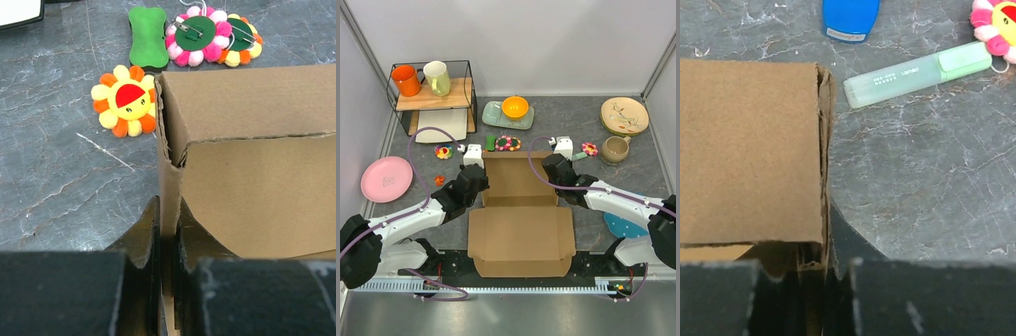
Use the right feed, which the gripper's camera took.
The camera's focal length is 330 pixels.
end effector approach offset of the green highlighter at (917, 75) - 12 cm
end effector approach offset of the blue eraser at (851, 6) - 16 cm
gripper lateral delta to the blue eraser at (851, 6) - Right 3 cm
